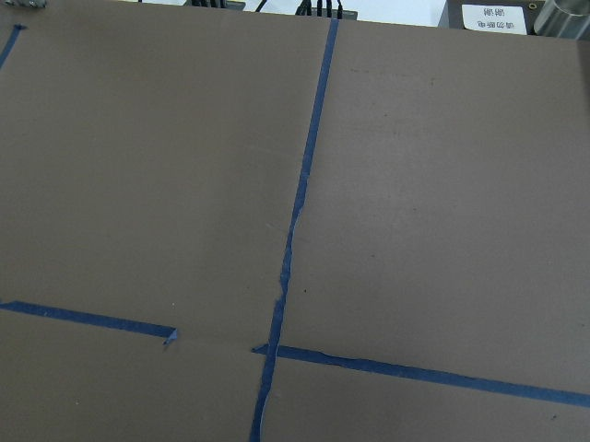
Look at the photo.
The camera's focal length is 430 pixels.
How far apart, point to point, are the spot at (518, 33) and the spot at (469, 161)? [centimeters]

The real-world distance between the spot at (518, 33) and the spot at (469, 161) is approximately 23.6 cm.

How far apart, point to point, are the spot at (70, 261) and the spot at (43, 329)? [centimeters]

The real-world distance between the spot at (70, 261) and the spot at (43, 329) is approximately 6.8 cm.

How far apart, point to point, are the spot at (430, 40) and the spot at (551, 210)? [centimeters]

The real-world distance between the spot at (430, 40) and the spot at (551, 210) is approximately 24.1 cm.

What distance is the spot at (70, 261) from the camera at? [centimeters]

Relative to the camera, the spot at (70, 261) sits at a depth of 42.3 cm.

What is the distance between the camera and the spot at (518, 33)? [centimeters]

The camera sees the spot at (518, 33) at a depth of 55.3 cm.

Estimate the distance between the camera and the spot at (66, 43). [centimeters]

The spot at (66, 43) has a depth from the camera of 53.1 cm.

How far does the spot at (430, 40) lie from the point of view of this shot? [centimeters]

Relative to the camera, the spot at (430, 40) sits at a depth of 50.9 cm.

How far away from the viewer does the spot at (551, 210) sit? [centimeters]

Along the camera's viewing axis, the spot at (551, 210) is 42.4 cm out.

